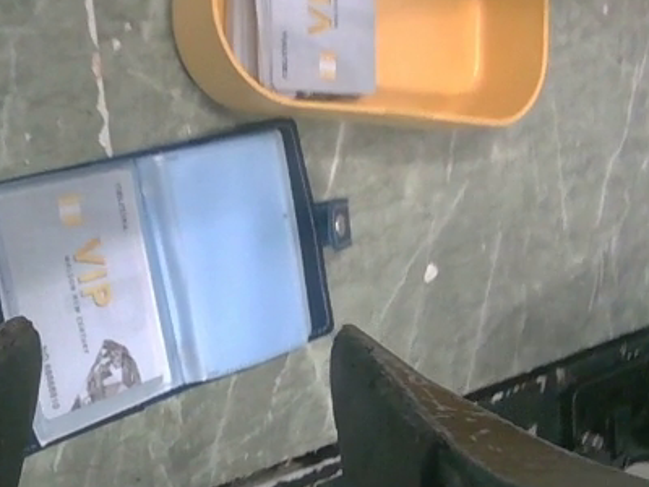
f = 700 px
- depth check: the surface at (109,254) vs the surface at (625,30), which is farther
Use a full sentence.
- Between the surface at (109,254) and the surface at (625,30), the one lying at greater depth is the surface at (625,30).
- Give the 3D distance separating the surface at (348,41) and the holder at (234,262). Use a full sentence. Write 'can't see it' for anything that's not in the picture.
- The holder at (234,262) lies at a distance from the surface at (348,41) of about 10.5 cm.
